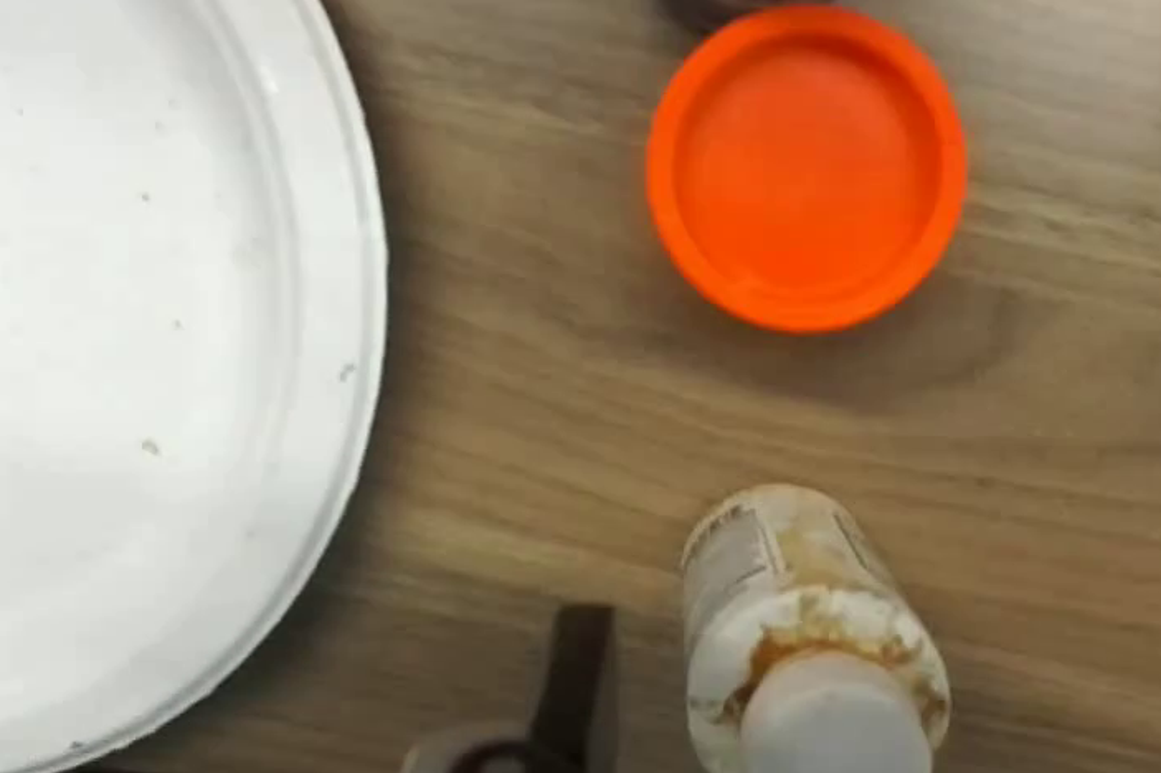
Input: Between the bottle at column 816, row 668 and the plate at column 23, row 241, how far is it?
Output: Approximately 18.4 centimetres.
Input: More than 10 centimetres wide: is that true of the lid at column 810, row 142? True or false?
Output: False.
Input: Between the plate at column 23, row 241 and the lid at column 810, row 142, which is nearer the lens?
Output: The lid.
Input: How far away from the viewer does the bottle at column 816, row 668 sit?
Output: Approximately 17.1 centimetres.
